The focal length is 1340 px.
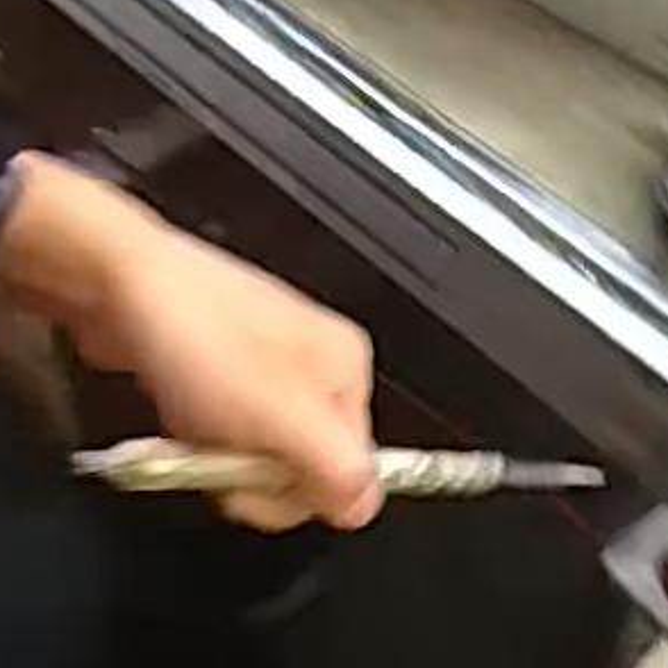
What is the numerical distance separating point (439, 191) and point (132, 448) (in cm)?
22.8

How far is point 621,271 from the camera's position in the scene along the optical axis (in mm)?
558

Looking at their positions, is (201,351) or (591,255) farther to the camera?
(591,255)

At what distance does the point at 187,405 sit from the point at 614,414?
0.308m

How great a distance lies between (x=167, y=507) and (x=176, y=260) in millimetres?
829

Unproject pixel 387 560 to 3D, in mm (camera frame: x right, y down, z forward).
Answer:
(44, 188, 1154)

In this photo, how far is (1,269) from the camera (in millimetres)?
403

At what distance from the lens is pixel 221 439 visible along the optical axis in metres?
0.407

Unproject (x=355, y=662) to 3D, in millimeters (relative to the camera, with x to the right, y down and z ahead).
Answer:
(17, 272, 1157)

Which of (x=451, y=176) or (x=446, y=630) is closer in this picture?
(x=451, y=176)

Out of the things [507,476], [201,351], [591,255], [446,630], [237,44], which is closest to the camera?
[201,351]

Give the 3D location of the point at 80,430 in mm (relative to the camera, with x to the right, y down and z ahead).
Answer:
(-220, 83, 1169)

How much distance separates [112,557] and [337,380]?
838 millimetres

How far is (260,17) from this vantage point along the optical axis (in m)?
0.640

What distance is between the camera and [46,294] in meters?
0.403

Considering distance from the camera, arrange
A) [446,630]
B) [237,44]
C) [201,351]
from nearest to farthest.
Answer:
[201,351], [237,44], [446,630]

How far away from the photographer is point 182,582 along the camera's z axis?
1198 millimetres

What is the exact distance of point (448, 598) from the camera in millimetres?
1137

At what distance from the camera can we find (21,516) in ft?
4.013

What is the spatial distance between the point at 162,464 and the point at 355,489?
60mm

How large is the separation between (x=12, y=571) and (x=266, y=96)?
0.728 meters

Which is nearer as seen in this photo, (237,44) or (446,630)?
(237,44)

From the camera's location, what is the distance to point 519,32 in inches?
24.73
